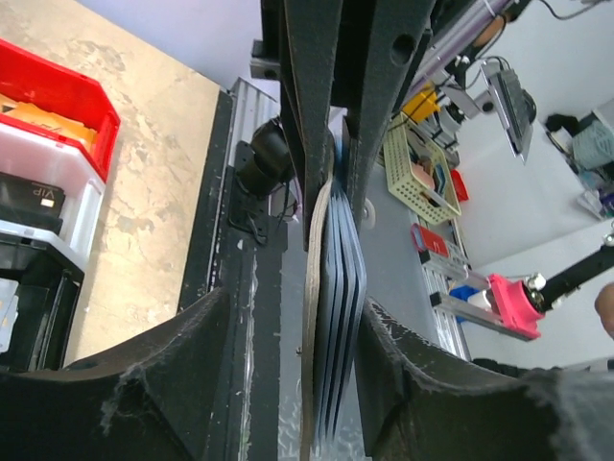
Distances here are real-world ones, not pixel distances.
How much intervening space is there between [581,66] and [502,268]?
4.683 feet

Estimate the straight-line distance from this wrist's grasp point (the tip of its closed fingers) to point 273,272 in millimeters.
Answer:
444

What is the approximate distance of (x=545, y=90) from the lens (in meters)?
2.55

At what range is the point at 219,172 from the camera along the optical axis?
0.64 m

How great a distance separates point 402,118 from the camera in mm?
1065

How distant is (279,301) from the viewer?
1.858 ft

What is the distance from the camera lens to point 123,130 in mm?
553

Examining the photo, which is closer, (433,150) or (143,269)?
(143,269)

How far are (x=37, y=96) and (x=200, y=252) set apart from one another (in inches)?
11.04

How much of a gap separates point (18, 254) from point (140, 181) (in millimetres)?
214

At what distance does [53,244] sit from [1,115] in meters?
0.15

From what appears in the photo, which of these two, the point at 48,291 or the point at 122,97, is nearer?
the point at 48,291

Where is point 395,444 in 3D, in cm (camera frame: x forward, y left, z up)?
(7.8, -1.8, -4.4)

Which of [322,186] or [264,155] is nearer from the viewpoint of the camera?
[322,186]

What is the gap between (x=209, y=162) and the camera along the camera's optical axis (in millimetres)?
635

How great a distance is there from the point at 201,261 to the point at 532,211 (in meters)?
2.71

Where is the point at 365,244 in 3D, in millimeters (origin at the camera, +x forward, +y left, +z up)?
(783, -111, -22)

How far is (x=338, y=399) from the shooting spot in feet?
0.41

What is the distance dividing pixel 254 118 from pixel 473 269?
259.2 cm

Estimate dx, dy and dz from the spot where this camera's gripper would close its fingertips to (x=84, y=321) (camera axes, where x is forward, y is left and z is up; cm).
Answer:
(24.6, 23.4, -6.8)

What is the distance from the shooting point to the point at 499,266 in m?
2.71

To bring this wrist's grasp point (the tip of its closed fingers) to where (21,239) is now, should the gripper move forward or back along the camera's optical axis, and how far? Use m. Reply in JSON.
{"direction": "forward", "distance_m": 0.177}

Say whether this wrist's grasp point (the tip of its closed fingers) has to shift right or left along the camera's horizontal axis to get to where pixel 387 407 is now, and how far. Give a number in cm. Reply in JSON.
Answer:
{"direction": "right", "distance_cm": 2.6}

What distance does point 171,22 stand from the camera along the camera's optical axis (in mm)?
699

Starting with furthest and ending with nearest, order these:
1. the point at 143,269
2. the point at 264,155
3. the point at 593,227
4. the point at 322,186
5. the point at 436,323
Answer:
the point at 593,227, the point at 436,323, the point at 264,155, the point at 143,269, the point at 322,186

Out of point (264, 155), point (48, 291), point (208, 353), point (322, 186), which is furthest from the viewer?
point (264, 155)

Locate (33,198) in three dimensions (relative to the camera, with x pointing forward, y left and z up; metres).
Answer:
(0.406, 0.307, 0.039)
